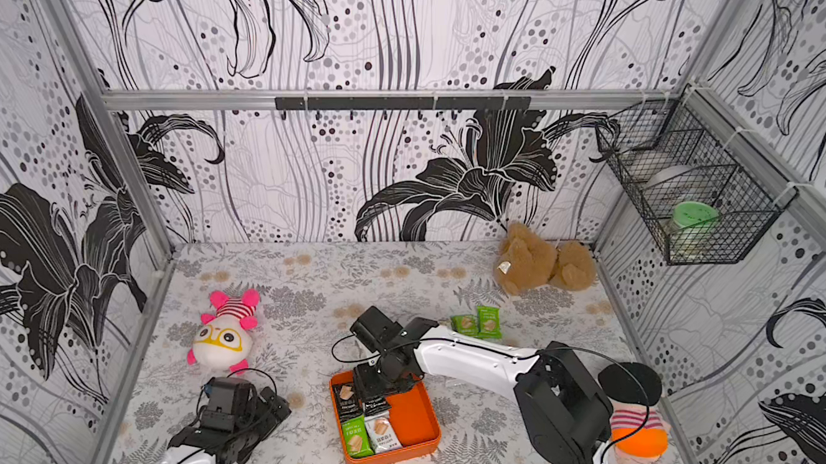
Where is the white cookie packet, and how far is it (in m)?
(384, 438), 0.871 m
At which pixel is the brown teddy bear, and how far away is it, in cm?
(527, 263), 106.9 cm
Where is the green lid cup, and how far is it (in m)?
(691, 226), 0.730 m
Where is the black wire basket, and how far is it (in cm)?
(704, 199), 83.1 cm
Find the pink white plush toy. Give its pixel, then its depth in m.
(223, 339), 0.960 m
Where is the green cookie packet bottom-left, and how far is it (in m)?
(357, 438), 0.870 m
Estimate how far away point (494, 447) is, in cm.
88.6
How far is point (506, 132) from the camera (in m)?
1.03
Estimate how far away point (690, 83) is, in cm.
90.0
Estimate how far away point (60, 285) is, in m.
0.84
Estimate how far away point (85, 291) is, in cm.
91.6
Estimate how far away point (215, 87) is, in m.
0.93
